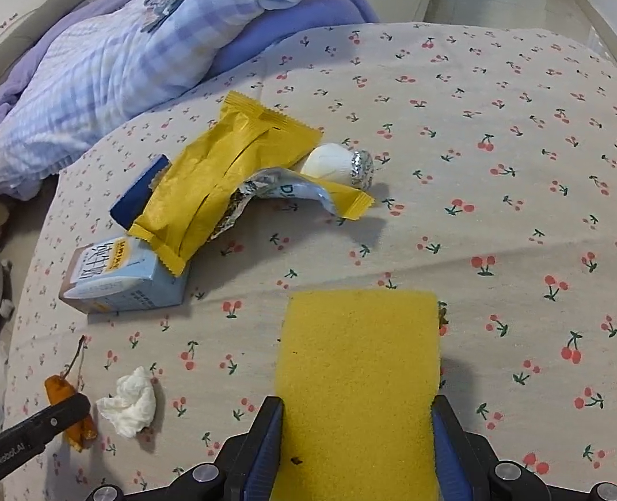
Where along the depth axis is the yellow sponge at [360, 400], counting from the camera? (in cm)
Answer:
11
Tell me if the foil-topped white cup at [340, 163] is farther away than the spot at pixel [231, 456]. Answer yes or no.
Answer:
yes
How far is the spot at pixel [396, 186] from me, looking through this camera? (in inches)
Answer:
9
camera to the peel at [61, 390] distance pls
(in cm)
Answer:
21
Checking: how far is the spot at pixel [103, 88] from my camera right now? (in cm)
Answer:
48
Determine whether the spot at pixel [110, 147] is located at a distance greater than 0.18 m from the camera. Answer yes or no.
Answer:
yes
